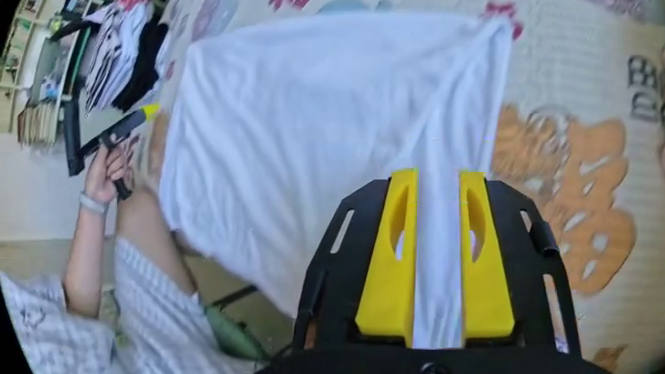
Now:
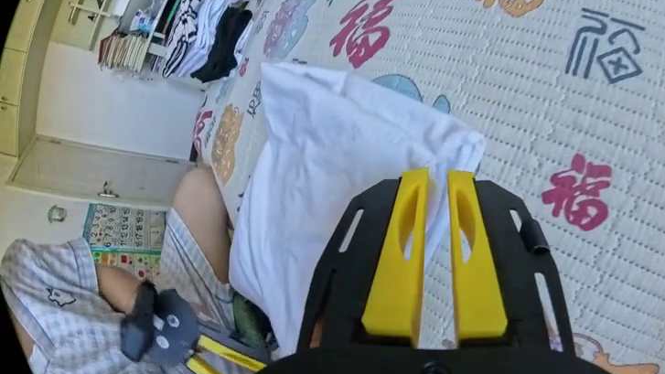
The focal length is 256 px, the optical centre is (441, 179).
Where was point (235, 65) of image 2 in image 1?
[158, 77]
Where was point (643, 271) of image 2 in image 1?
[563, 53]
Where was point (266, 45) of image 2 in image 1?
[194, 37]
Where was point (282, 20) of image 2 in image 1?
[207, 13]
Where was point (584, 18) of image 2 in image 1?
out of view
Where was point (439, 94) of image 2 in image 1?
out of view
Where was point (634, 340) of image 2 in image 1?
[586, 103]
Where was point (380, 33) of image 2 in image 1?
out of view
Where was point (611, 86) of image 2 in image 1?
out of view
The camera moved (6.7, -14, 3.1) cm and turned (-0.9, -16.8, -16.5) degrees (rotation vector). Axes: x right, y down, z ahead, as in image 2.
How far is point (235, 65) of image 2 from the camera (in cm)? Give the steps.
Match in image 1: (158, 77)
Lens distortion: too large to triangulate
Depth ≈ 52.1 cm
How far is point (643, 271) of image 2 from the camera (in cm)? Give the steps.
Match in image 1: (563, 53)
Lens distortion: too large to triangulate
Depth ≈ 13.5 cm
